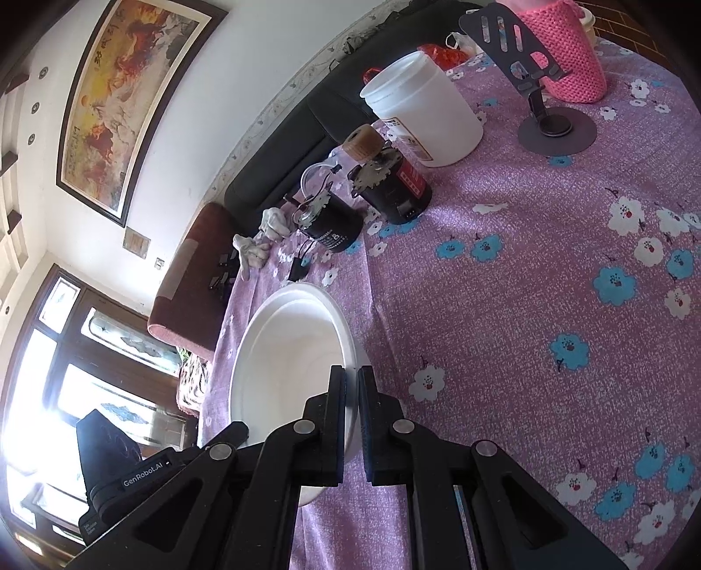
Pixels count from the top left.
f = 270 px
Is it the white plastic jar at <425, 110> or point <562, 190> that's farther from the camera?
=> The white plastic jar at <425, 110>.
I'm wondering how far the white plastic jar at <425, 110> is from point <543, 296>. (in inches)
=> 7.1 inches.
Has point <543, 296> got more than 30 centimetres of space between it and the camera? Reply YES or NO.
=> NO.
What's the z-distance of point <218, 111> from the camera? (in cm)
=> 116.9 centimetres.
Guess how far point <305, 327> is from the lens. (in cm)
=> 20.2 centimetres.
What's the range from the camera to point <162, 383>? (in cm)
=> 254.5 centimetres.
